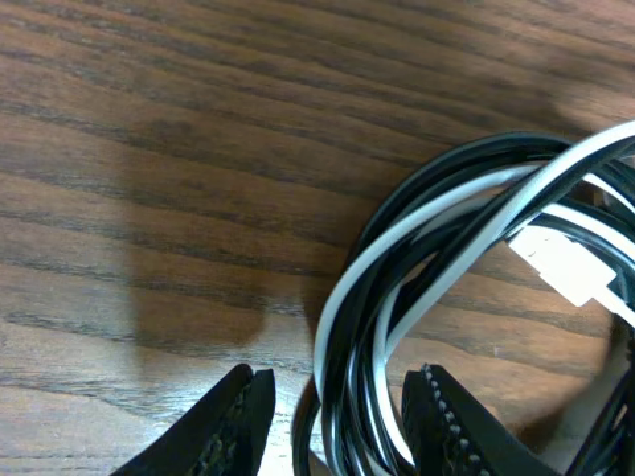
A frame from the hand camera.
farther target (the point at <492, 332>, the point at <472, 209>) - The point at <492, 332>.
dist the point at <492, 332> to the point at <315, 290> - 5.5 cm.
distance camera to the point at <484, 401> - 12.5 cm.
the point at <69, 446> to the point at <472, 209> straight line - 11.3 cm.
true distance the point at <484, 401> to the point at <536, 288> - 3.7 cm.
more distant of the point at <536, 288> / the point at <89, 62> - The point at <536, 288>.
